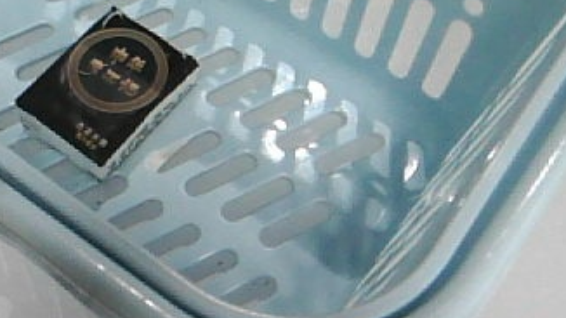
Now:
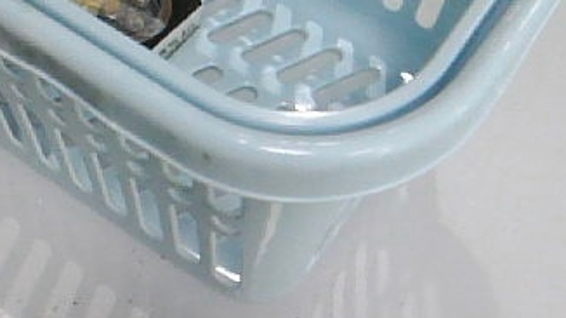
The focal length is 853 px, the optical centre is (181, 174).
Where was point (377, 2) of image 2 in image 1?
[383, 68]
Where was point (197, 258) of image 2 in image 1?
out of view
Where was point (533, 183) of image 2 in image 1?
[541, 261]
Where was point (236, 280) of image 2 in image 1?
out of view
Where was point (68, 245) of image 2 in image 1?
out of view
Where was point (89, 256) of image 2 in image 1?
out of view
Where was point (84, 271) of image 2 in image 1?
out of view
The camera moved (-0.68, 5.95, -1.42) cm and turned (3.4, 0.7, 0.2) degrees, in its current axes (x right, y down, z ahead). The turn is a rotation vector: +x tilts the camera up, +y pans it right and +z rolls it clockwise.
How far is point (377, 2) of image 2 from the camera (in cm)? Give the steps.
In image 1: (383, 68)
Lens distortion: small
With the camera's turn undone = (383, 68) rotated by (-3.4, -0.7, -0.2) degrees = (371, 119)
Shift in y = 119 − 2 = 117 px
Pixels from centre = 119 − 174 = -55 px
Depth = (focal length × move down − pixels from centre × move ahead) ÷ shift = (853 × 5.95 − (-55) × (-1.42)) ÷ 117 = (5075.35 − 78.1) ÷ 117 = 4997.25 ÷ 117 = 42.7 cm
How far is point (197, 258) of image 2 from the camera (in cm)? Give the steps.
In image 1: out of view, so can't triangulate
Depth by eye ≈ 36.5 cm
